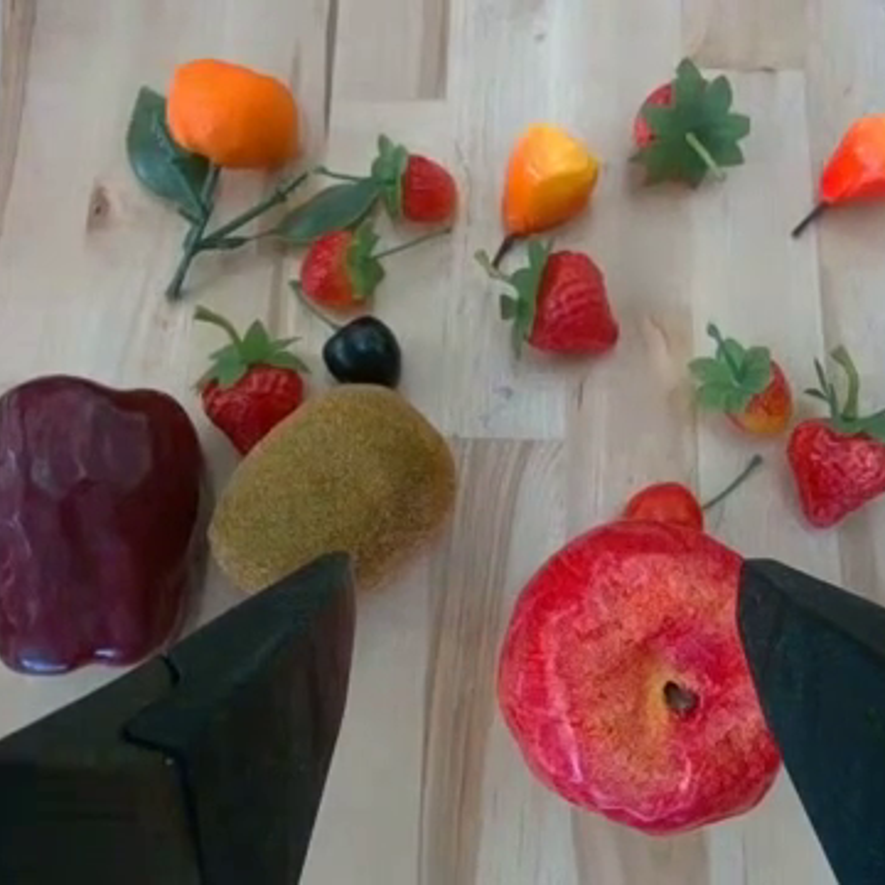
If a detector's box slid from the big magenta-red fruit located at <84, 470> onto the brown kiwi located at <340, 483> by mistake, did it slide left or right?
Right
With the photo rotated by one half turn, is the large red fruit located at <625, 684> to the left or right of the big magenta-red fruit located at <84, 470>?
Left
If a laser pointer's dot moved from the large red fruit located at <625, 684> to the brown kiwi located at <340, 483> on a screen displaying this picture, would it travel left or right?
Left
